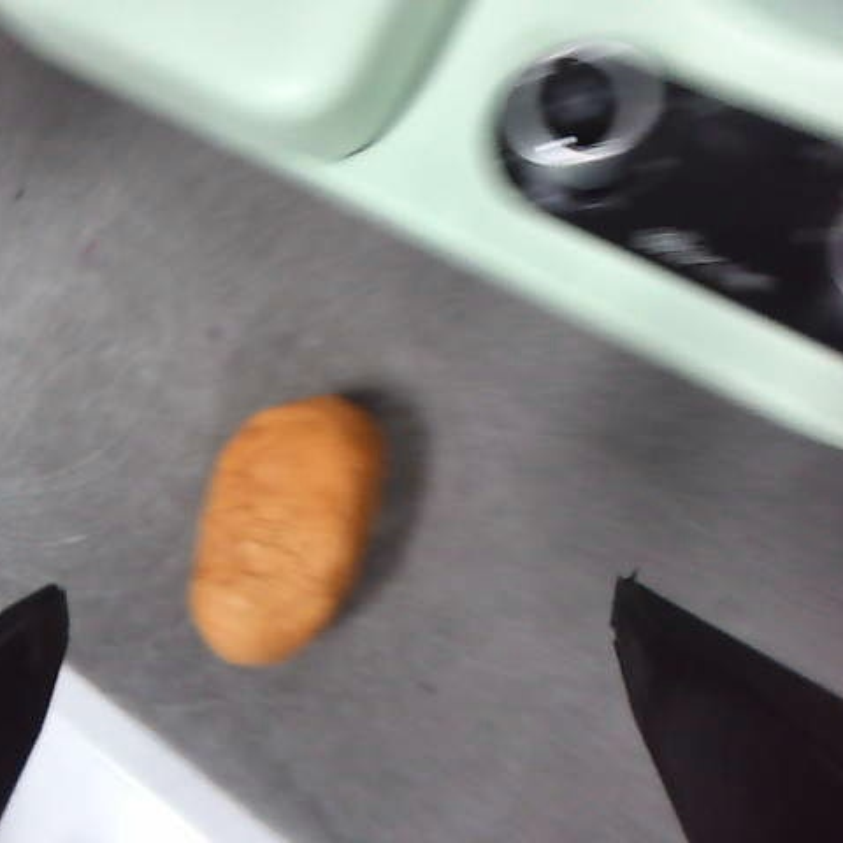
Prompt: Estimate the straight-line distance from the gripper tips to the potato at pixel <285, 529>. Answer in centimetres. Roughly is fine. Digits only.
Response: 12

